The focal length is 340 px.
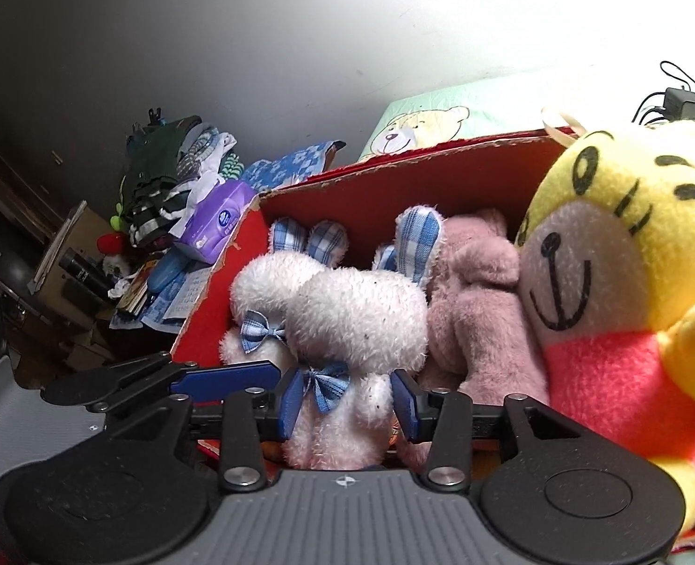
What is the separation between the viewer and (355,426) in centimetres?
15.2

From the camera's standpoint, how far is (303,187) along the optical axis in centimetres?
25.1

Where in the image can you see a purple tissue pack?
(215,219)

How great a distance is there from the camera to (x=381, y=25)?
1.539ft

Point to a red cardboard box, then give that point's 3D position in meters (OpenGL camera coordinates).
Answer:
(206, 307), at (-0.099, -0.018, -0.231)

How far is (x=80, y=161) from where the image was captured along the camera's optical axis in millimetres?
1110

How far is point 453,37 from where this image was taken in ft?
1.467

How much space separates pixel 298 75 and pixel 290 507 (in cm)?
72.2

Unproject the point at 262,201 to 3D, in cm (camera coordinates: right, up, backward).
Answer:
(-6.9, 6.6, -27.4)

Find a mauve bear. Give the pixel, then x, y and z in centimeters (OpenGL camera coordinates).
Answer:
(477, 312), at (5.6, -1.3, -14.4)

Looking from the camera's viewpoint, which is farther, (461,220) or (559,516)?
(461,220)

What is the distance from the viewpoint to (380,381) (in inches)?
6.10

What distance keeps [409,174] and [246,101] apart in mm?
651

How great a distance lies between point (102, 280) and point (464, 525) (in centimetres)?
101.2

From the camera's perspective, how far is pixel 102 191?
1.247 m

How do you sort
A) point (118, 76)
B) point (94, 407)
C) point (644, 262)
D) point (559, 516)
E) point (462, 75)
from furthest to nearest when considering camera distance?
point (118, 76) → point (462, 75) → point (94, 407) → point (644, 262) → point (559, 516)

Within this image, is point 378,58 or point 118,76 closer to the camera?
point 378,58

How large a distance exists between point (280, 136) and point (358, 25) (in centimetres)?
34.9

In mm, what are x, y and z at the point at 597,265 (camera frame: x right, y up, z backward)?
(86, 6, -98)

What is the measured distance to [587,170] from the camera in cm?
10.2

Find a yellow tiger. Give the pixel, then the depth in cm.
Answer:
(626,265), 8.6 cm
